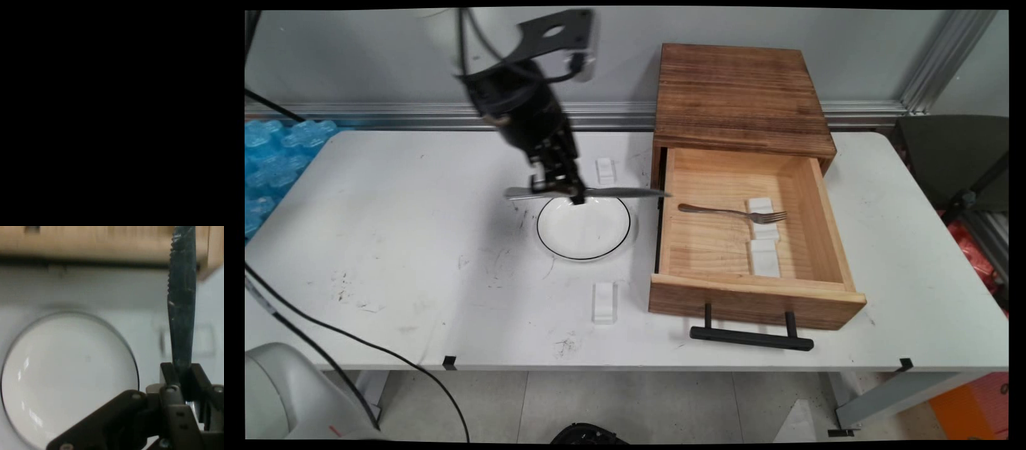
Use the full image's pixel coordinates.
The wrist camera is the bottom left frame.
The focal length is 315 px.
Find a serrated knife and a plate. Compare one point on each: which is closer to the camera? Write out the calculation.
Serrated knife: pixel (182, 298), depth ≈ 16.7 cm
Plate: pixel (66, 376), depth ≈ 42.4 cm
Compare the depths: 16.7 < 42.4
Closer to the camera: serrated knife
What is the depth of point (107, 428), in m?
0.114
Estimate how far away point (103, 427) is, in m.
0.111
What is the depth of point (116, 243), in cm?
31.9
